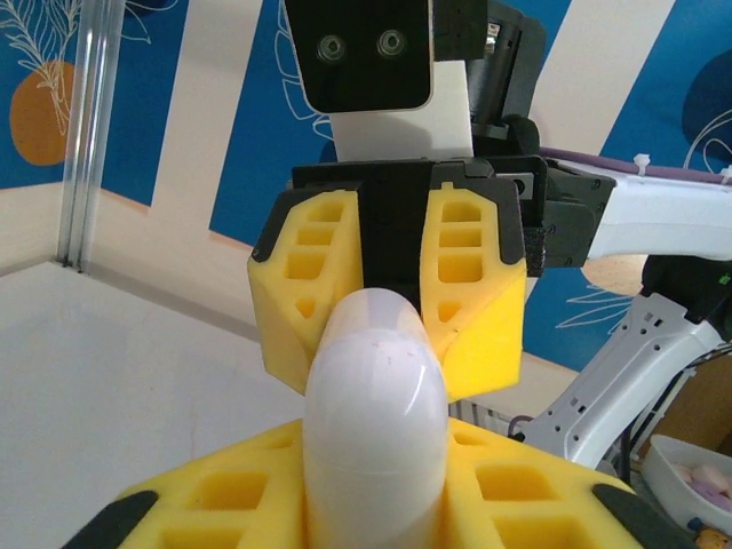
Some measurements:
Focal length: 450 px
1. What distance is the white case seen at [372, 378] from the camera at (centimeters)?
6.1 cm
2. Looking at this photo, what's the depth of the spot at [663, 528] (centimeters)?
5.3 cm
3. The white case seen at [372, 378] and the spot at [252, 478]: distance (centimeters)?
2.6 cm
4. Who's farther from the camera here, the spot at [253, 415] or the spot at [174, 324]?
the spot at [174, 324]
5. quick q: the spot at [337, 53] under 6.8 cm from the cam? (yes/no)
no
